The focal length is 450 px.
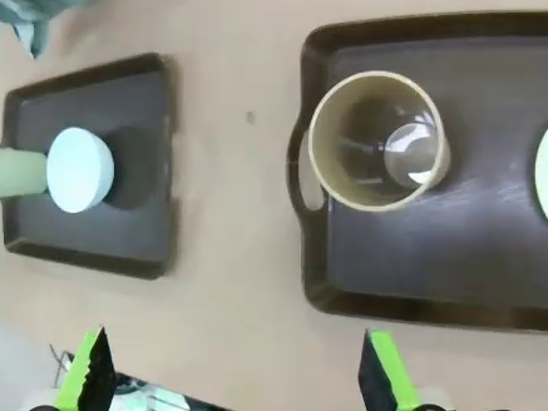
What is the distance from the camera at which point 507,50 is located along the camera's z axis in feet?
1.23

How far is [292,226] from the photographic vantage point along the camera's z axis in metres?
0.49

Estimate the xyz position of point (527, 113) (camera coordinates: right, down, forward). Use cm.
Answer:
(23.6, -8.5, 37.2)

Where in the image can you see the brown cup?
(375,142)

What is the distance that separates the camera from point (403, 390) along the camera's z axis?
10.6 centimetres

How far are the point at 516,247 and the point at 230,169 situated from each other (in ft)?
1.04

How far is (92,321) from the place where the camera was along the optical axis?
0.64 metres

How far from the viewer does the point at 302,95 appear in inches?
17.80

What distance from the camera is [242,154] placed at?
1.673ft

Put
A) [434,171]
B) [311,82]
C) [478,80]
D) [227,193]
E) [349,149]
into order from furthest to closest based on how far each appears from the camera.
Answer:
[227,193], [311,82], [478,80], [349,149], [434,171]

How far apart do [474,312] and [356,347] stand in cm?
13.1

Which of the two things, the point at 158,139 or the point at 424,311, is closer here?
the point at 424,311

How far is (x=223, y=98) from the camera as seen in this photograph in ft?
1.70

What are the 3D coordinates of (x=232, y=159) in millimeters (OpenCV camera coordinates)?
(-47, -52, 517)

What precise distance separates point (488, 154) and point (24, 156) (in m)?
0.63

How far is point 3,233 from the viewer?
705 mm

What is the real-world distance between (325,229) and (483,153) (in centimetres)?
17.6

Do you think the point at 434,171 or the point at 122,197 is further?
the point at 122,197
